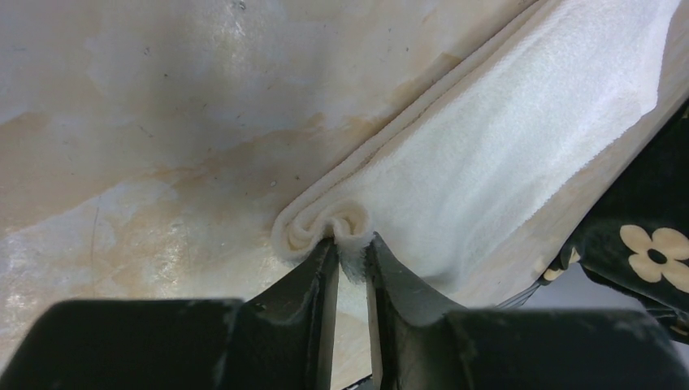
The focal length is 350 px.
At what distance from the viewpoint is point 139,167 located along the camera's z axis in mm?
91

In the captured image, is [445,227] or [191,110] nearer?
[191,110]

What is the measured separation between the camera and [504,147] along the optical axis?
184 millimetres

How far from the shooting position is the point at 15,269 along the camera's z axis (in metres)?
0.088

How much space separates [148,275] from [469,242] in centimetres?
19.0

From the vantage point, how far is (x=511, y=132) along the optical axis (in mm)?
179

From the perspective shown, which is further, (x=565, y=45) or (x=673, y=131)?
(x=673, y=131)

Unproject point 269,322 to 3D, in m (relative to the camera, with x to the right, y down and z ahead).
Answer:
(-0.010, 0.015, 0.042)

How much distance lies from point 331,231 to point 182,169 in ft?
0.206

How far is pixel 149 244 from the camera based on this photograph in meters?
0.108

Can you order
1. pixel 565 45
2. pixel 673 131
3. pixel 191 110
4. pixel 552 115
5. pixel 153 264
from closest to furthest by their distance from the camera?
pixel 191 110 → pixel 153 264 → pixel 565 45 → pixel 552 115 → pixel 673 131

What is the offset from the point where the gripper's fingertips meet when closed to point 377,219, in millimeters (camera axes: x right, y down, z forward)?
(12, -8, 11)

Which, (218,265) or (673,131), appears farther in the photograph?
(673,131)

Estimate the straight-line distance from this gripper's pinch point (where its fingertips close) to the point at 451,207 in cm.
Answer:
6.9

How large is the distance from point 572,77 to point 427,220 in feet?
0.337

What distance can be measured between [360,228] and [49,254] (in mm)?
96

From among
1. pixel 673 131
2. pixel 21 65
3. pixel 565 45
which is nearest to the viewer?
pixel 21 65

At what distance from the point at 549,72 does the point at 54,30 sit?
179 mm

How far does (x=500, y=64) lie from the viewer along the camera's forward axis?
141 mm

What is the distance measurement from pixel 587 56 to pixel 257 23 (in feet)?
0.543

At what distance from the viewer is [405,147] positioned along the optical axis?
0.470 ft

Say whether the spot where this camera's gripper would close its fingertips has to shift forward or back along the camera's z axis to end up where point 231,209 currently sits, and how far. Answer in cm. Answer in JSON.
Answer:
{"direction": "back", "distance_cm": 3.1}

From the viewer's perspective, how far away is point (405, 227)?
17.5 centimetres

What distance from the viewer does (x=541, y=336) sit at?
0.104 ft

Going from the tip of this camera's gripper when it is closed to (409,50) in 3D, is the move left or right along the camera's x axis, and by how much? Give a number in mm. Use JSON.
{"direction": "right", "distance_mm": 21}

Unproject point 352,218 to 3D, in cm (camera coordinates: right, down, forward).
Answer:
(0.1, 1.0, 14.4)

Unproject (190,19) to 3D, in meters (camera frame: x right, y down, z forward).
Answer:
(-0.036, -0.039, 0.078)
